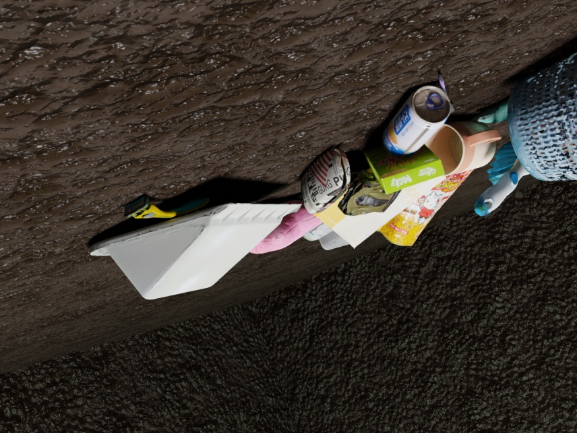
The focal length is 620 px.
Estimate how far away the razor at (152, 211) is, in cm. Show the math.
Edges: (123, 206), (201, 207)
Real size parallel to the image plane ≈ 10.3 cm
Size in pixels = √((201 − 123)² + (207 − 206)²) = 78 px
Depth = focal length × real size / size in pixels = 620 × 10.3 / 78 = 81.9 cm
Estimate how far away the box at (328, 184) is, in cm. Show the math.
Edges: (303, 200), (348, 161)
Real size parallel to the image plane ≈ 8.9 cm
Size in pixels = √((348 − 303)² + (200 − 161)²) = 60 px
Depth = focal length × real size / size in pixels = 620 × 8.9 / 60 = 92.0 cm
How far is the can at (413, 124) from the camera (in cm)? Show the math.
Edges: (442, 89), (392, 153)
Real size parallel to the image plane ≈ 10.4 cm
Size in pixels = √((442 − 392)² + (153 − 89)²) = 81 px
Depth = focal length × real size / size in pixels = 620 × 10.4 / 81 = 79.6 cm
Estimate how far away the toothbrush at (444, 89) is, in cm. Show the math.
Edges: (437, 71), (453, 112)
Real size parallel to the image plane ≈ 5.7 cm
Size in pixels = √((453 − 437)² + (112 − 71)²) = 44 px
Depth = focal length × real size / size in pixels = 620 × 5.7 / 44 = 80.3 cm
